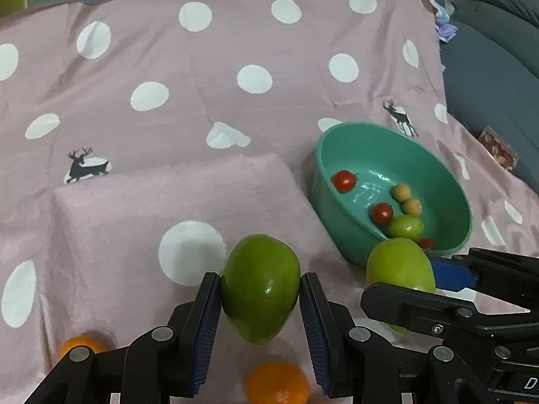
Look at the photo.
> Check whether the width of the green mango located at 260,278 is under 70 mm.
Yes
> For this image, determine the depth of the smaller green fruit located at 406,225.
About 309 mm.
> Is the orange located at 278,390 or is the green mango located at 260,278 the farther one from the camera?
The orange.
